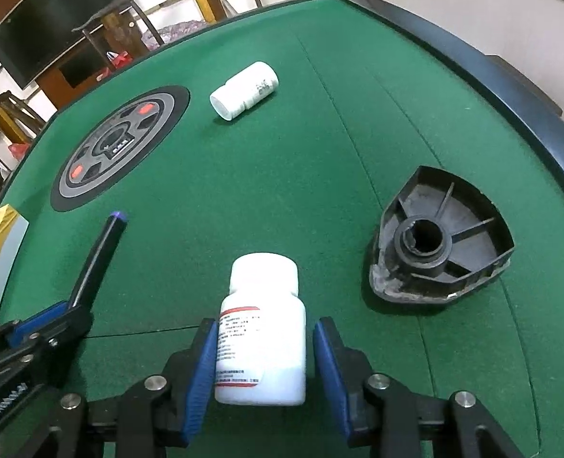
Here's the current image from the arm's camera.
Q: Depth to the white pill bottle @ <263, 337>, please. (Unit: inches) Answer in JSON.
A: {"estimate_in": 3.9}
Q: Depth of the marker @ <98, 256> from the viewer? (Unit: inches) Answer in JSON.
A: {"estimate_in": 7.4}
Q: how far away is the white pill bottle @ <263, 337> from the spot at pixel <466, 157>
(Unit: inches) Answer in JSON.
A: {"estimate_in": 6.6}
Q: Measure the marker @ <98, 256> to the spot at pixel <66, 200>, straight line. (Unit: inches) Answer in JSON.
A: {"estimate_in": 6.4}
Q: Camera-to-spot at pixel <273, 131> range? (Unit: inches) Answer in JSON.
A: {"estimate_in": 9.0}
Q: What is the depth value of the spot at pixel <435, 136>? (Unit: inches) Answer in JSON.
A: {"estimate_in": 7.1}
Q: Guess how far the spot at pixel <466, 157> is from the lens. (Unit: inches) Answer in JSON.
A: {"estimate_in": 6.4}
